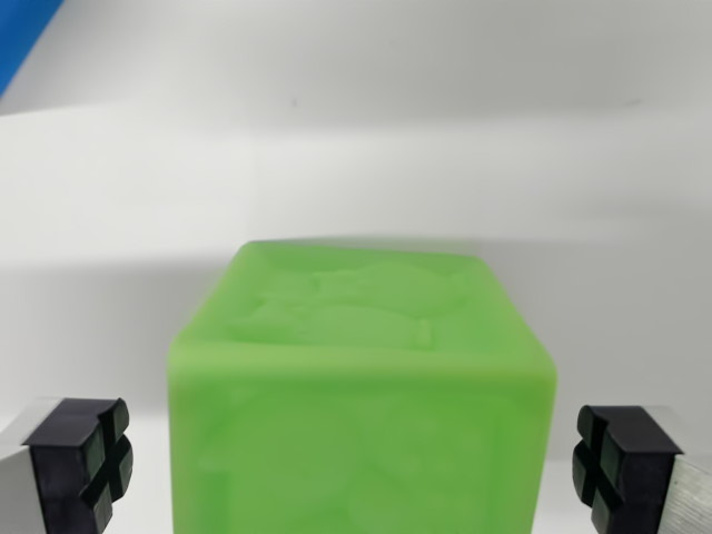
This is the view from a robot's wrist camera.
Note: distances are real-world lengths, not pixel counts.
the spot at pixel (256, 109) distance from the spot at pixel (414, 461): 76 mm
spatial distance the spot at pixel (179, 318) to the spot at pixel (511, 462): 82 mm
the spot at pixel (156, 297) depth (from camera): 129 mm
